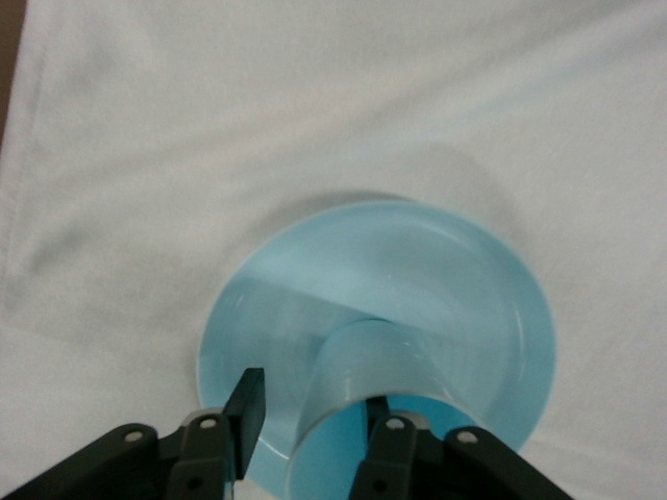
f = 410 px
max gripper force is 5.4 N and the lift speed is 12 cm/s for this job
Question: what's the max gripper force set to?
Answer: 5.4 N

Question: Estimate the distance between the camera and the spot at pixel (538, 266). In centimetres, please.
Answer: 21.1

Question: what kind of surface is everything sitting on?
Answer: it's a white or light grey cloth with some soft wrinkles in it.

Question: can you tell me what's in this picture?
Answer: a black two-fingered gripper is at a light-blue cup that's on a light-blue plate, over a pale cloth.

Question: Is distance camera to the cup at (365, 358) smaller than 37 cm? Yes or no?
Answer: yes

